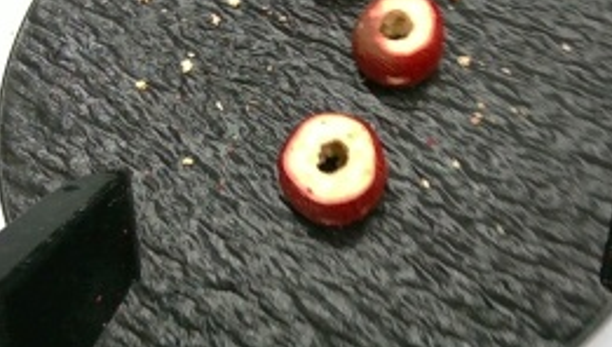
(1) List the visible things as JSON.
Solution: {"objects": ["round black textured plate", "red and cream round object", "red and cream round object", "pale crumbs", "dark gripper fingers"]}
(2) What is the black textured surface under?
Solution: It is under two small red and cream round objects and some scattered crumbs.
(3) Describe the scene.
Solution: Two small round objects with red sides, cream tops and dark hollows in the middle sit on a dark, rippled, round surface. Pale crumbs are scattered around them. Dark gripper parts show at the left and right edges.
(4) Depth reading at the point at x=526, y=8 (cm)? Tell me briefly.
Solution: 16.0 cm or so.
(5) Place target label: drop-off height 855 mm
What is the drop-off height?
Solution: 855 mm
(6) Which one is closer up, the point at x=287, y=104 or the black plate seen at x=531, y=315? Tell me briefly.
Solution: The black plate seen at x=531, y=315.
